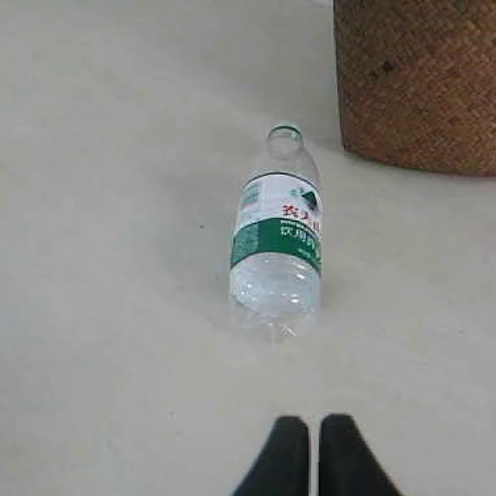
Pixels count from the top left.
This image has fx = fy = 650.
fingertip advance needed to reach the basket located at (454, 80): 16 inches
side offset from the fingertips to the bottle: 1 inch to the left
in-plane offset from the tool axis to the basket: 4 inches to the right, 2 inches up
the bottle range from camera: 16 inches
